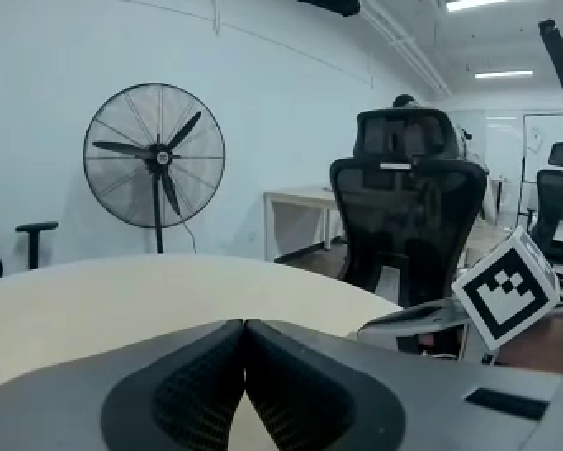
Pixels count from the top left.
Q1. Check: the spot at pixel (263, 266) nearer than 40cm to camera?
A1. no

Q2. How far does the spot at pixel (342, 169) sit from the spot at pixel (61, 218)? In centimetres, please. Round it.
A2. 160cm

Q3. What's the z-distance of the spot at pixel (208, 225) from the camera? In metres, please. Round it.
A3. 1.96m

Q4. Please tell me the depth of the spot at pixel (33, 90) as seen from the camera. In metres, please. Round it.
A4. 0.87m

